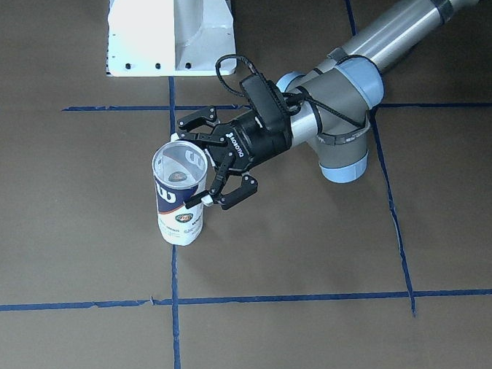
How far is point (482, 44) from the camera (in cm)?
111.2
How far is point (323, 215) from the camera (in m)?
0.915
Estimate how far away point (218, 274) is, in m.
0.854
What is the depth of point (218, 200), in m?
0.697
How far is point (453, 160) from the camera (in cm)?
97.5
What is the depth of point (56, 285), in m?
0.842
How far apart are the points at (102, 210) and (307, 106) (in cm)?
40.5
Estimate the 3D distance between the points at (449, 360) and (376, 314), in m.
0.132
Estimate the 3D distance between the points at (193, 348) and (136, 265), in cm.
17.1
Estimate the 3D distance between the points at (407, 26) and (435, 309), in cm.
46.7
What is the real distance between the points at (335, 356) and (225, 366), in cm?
17.9
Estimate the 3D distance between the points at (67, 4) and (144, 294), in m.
0.691
